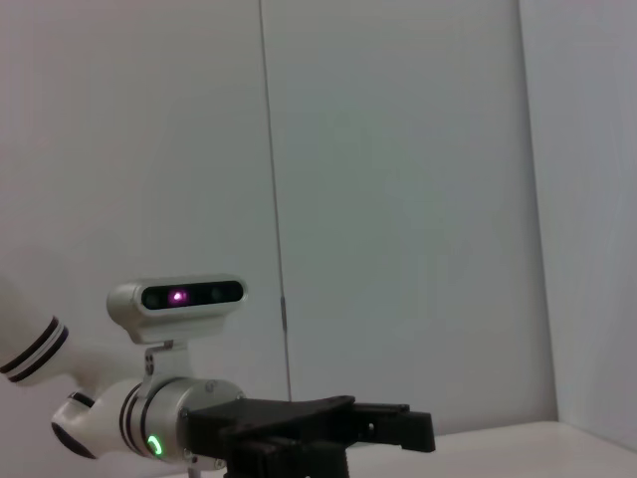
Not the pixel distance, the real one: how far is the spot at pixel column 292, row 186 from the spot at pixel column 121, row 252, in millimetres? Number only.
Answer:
225
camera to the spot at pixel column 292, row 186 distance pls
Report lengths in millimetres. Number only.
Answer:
780
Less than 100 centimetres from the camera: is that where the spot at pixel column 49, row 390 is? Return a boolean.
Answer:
True
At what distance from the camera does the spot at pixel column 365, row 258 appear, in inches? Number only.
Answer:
32.0
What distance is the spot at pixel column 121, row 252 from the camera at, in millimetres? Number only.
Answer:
735
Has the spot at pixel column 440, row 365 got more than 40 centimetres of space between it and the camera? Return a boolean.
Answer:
True
